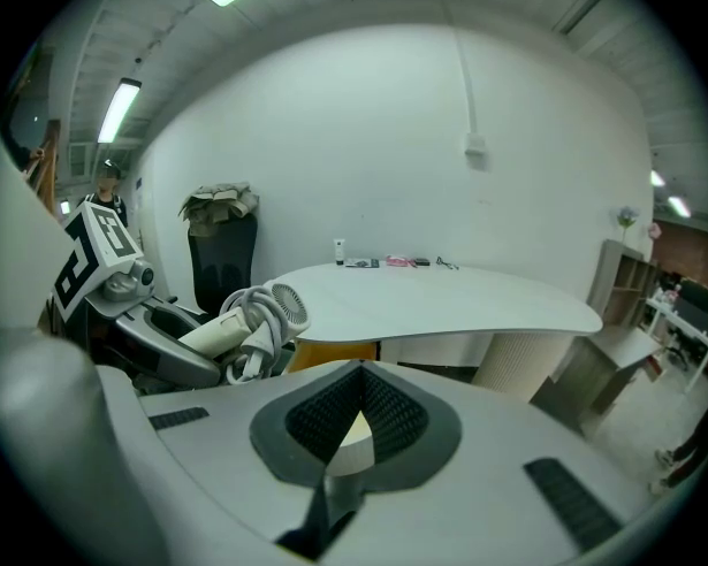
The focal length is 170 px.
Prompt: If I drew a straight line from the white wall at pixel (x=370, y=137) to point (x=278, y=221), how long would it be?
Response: 643 millimetres.

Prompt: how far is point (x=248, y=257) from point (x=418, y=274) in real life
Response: 826 millimetres.

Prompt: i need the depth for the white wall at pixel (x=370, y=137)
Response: 648 millimetres.

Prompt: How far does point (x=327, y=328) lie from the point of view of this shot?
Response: 347 millimetres.

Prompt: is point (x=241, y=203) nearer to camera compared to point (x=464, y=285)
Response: Nope.

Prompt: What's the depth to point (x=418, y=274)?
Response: 641 millimetres.

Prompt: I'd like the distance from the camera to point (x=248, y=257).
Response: 830 millimetres.

